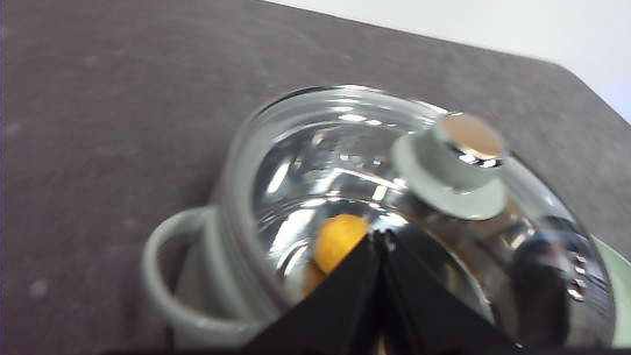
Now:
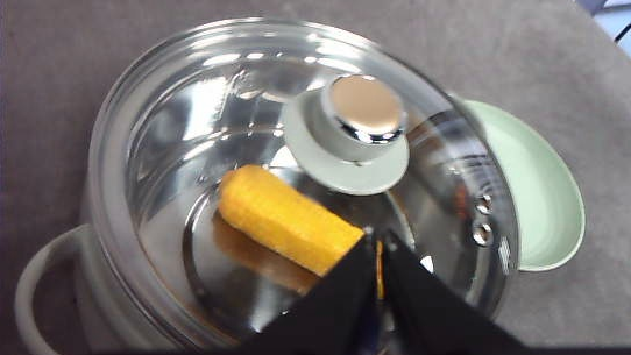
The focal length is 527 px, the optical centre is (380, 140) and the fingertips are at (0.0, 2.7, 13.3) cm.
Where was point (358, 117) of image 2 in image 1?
[466, 143]
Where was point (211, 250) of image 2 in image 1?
[297, 293]
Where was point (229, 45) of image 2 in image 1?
[351, 109]
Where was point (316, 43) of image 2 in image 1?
[423, 121]
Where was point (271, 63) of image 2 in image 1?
[382, 132]
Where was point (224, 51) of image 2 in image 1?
[346, 112]
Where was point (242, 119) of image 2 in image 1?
[348, 188]
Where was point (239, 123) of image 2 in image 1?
[345, 191]
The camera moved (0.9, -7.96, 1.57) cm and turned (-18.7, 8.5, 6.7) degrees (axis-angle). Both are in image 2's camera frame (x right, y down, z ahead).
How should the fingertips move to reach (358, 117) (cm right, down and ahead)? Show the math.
Same point in image 1: (466, 143)
Lens distortion: small
Without the rotation = (466, 143) rotated by (18.7, -8.5, -6.7) degrees = (378, -40)
Disparity in y = -40 - 117 = -157 px
Pixels from centre = -40 - 140 = -180 px
Depth = (focal length * move down - pixels from centre * move ahead) / disparity = (527 * (-7.96) - (-180) * 1.57) / (-157) = (-4194.92 - (-282.6)) / (-157) = -3912.32 / (-157) = 24.9 cm
Right of the camera = (x - centre x) * depth / focal length = (358 - 380) * 24.9 / 527 = -1.0 cm
Down from the camera = (y - centre y) * depth / focal length = (117 - 140) * 24.9 / 527 = -1.1 cm
From the fingertips = (right, down, depth) - fingertips = (-1.0, -1.1, 24.9) - (0.0, 2.7, 13.3) = (-1.0, -3.8, 11.6) cm
Between the fingers? no
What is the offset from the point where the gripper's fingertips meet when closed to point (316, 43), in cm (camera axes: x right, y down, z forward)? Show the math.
Same point in image 1: (423, 121)
Lens distortion: small
Without the rotation = (423, 121) rotated by (18.7, -8.5, -6.7) degrees = (331, -60)
Disparity in y = -60 - 43 = -103 px
Pixels from centre = -60 - 140 = -200 px
Depth = (focal length * move down - pixels from centre * move ahead) / disparity = (527 * (-7.96) - (-200) * 1.57) / (-103) = (-4194.92 - (-314)) / (-103) = -3880.92 / (-103) = 37.7 cm
Right of the camera = (x - centre x) * depth / focal length = (316 - 380) * 37.7 / 527 = -4.6 cm
Down from the camera = (y - centre y) * depth / focal length = (43 - 140) * 37.7 / 527 = -6.9 cm
From the fingertips = (right, down, depth) - fingertips = (-4.6, -6.9, 37.7) - (0.0, 2.7, 13.3) = (-4.6, -9.6, 24.4) cm
Between the fingers? no
